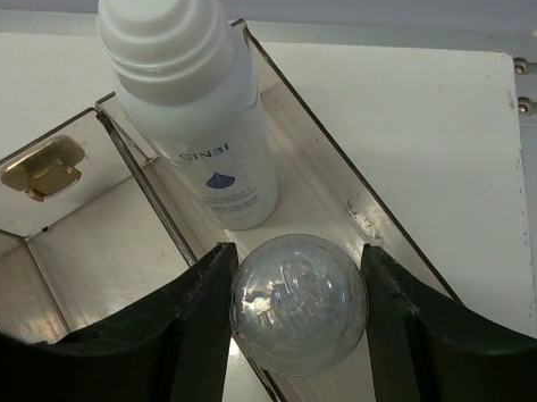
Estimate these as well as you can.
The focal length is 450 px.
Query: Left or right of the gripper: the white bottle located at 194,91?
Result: left
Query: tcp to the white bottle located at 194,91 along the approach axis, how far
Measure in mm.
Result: roughly 16 mm
